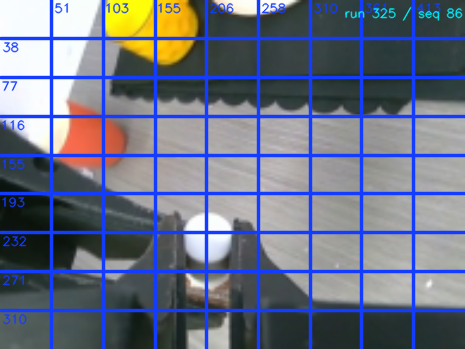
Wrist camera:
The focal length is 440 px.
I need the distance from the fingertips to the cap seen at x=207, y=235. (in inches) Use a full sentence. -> Distance from the claw tips to the cap seen at x=207, y=235 is estimated at 0.9 inches.
